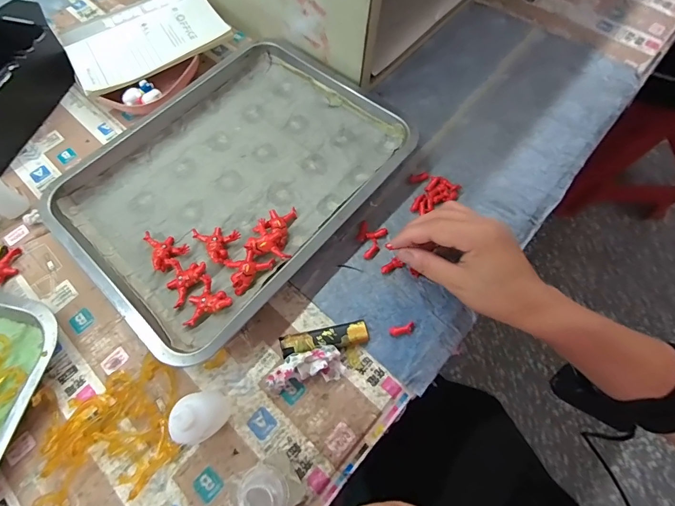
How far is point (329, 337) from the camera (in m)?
0.334
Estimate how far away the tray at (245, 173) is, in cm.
40.4
